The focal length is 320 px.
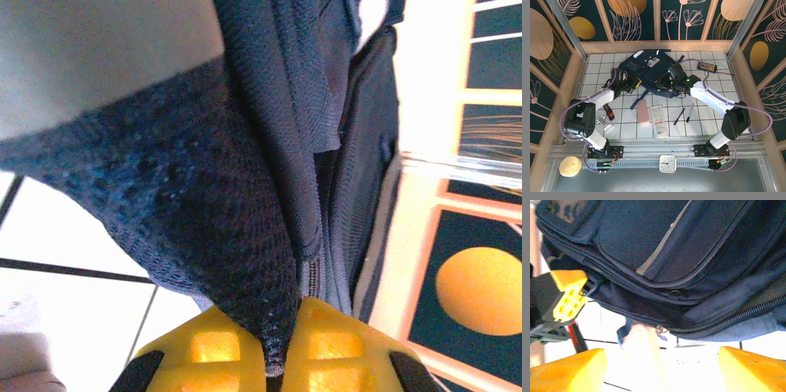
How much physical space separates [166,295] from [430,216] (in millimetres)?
713

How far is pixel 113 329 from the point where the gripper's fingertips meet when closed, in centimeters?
13.7

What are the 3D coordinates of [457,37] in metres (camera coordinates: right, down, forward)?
(0.273, -0.221, 0.439)

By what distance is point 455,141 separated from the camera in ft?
2.256

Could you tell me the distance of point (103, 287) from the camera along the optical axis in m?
0.178

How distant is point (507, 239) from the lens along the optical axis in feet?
2.230

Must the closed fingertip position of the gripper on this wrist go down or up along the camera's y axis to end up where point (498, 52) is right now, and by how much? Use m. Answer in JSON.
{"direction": "up", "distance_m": 0.234}

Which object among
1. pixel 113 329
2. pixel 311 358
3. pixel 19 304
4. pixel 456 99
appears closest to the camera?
pixel 311 358

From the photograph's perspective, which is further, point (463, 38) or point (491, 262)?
point (491, 262)

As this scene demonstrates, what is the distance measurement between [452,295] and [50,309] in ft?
2.498

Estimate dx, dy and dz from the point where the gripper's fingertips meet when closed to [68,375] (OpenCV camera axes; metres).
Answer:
(-0.104, 0.061, 0.078)

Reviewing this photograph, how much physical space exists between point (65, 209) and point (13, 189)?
24 millimetres

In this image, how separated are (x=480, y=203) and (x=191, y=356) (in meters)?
0.833

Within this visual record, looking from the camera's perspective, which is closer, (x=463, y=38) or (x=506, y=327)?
(x=463, y=38)

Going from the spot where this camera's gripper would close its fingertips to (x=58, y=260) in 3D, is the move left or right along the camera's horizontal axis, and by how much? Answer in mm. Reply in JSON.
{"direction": "left", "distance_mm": 99}

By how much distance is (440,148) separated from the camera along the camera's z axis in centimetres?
73.4

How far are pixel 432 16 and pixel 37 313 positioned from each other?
0.521 meters

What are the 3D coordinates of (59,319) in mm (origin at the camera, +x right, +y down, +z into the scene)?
(-101, 61, 160)

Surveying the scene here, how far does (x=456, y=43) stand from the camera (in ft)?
1.475

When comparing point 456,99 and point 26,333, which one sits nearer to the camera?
point 26,333

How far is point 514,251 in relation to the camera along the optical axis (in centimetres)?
66.9

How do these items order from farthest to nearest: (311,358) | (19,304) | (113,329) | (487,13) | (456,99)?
1. (456,99)
2. (487,13)
3. (113,329)
4. (19,304)
5. (311,358)

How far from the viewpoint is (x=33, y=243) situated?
0.472ft

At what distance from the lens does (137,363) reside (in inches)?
2.36

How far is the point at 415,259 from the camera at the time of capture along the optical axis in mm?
741

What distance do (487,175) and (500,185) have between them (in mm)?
33

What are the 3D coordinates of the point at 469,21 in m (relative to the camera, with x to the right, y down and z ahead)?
(0.271, -0.227, 0.412)
